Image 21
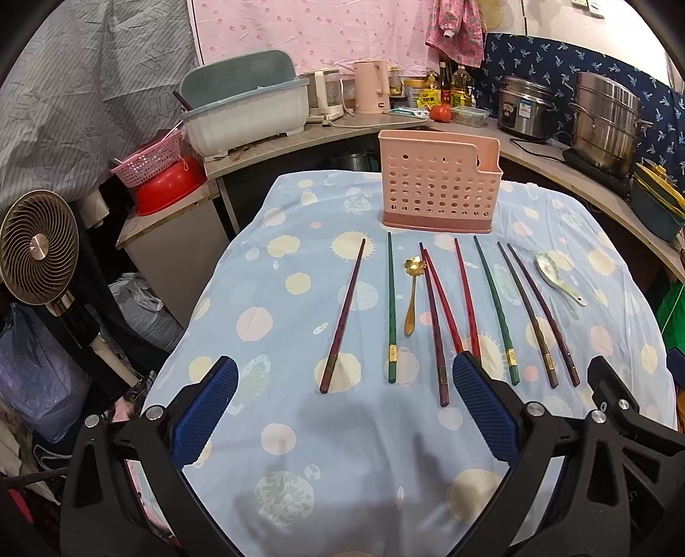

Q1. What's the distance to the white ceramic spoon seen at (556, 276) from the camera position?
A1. 11.4 in

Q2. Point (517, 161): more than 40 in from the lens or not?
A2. No

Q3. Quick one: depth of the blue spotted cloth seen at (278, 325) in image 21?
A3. 11.6 in

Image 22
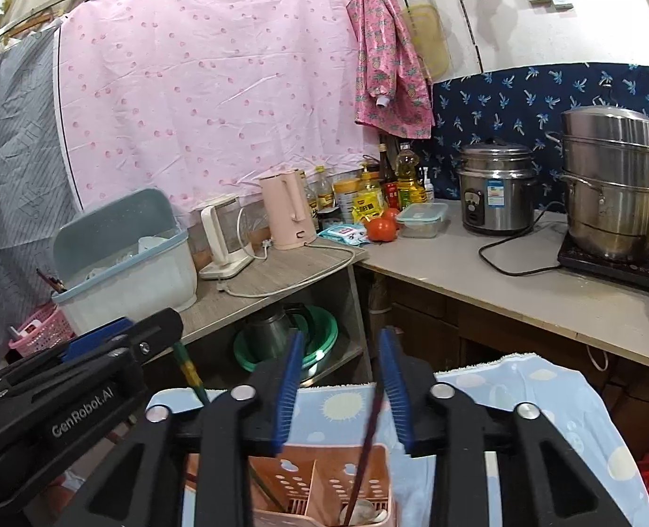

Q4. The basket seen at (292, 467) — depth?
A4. 8.8 in

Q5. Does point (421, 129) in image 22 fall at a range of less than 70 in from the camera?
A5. Yes

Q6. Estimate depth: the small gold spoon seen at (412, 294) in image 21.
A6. 12.3 in

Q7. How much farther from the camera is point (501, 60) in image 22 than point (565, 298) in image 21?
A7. 19.2 in

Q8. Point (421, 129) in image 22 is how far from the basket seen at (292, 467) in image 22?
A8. 47.2 in

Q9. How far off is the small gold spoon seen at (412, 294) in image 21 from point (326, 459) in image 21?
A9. 8.2 in

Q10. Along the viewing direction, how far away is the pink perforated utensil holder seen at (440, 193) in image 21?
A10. 14.1 in

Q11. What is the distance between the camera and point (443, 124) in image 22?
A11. 40.4 in

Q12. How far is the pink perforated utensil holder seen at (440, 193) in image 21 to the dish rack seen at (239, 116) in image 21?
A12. 24.2 in

